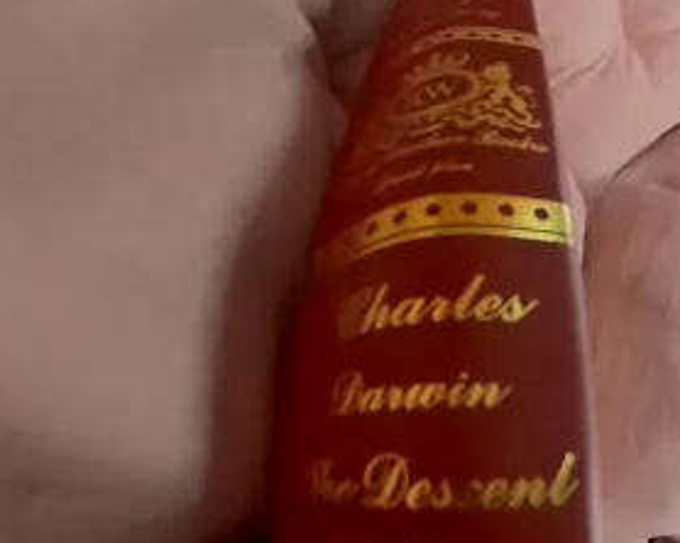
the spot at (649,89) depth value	286 millimetres.
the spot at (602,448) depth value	194 millimetres.
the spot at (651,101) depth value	291 millimetres.
